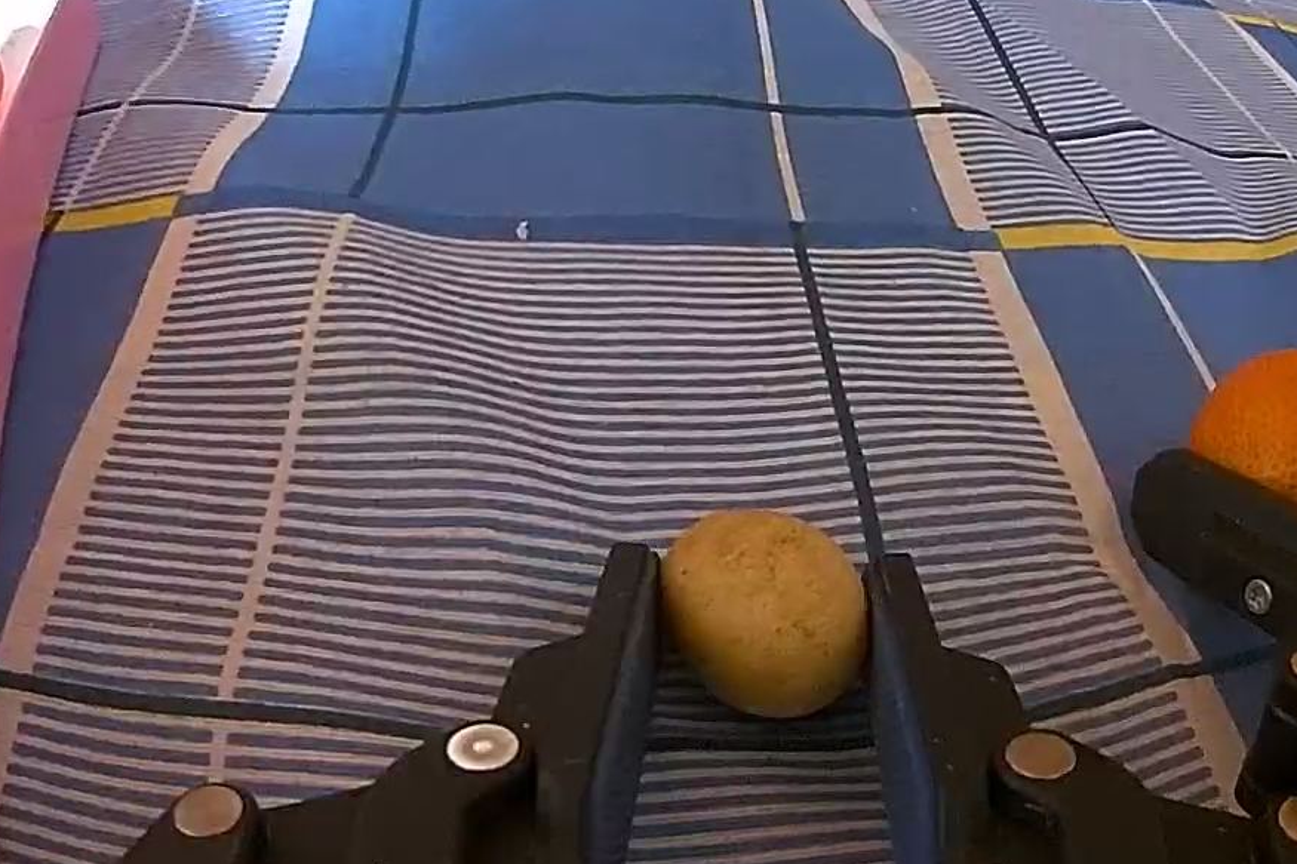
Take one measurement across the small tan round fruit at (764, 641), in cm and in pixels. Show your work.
Real size: about 2.7 cm
Opposite edges: (764, 509), (764, 719)
Apparent size = 719 - 509 = 210 px
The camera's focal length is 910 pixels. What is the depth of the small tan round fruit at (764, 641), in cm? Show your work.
Distance from the camera = focal length * real size / apparent size = 910 * 2.7 / 210 = 11.7 cm
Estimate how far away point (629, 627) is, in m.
0.100
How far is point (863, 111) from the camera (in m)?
0.228
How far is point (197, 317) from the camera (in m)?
0.150
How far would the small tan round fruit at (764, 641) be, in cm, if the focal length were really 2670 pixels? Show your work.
Distance from the camera = focal length * real size / apparent size = 2670 * 2.7 / 210 = 34.3 cm
